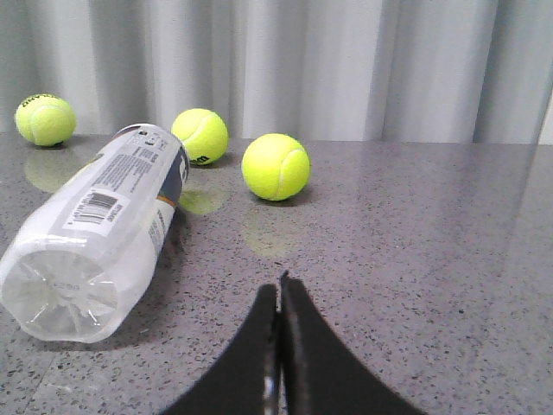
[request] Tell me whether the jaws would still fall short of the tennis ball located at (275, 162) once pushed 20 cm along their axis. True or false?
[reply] true
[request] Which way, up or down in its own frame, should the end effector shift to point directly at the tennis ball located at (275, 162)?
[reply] down
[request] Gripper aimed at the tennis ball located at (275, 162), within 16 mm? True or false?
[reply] false
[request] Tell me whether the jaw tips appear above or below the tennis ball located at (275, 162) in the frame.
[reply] below
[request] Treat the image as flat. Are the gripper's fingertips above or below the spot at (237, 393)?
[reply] above
